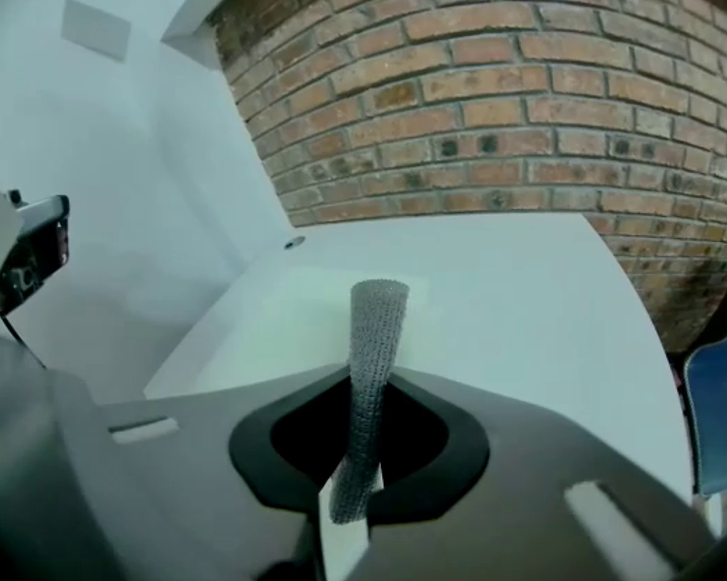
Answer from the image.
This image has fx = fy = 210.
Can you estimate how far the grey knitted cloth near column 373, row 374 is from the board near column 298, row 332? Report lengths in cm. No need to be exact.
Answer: Roughly 27 centimeters.
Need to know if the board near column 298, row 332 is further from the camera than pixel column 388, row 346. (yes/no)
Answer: Yes
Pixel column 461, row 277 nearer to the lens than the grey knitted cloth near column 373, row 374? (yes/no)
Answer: No
